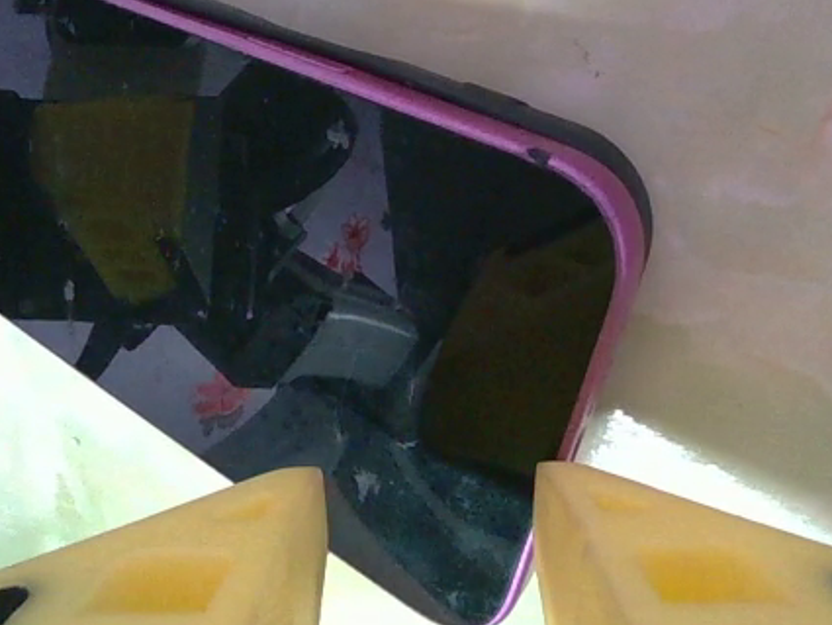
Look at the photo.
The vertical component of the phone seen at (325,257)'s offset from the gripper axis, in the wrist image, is 2 cm up.
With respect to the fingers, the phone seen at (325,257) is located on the left.
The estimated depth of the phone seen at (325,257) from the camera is 11 cm.
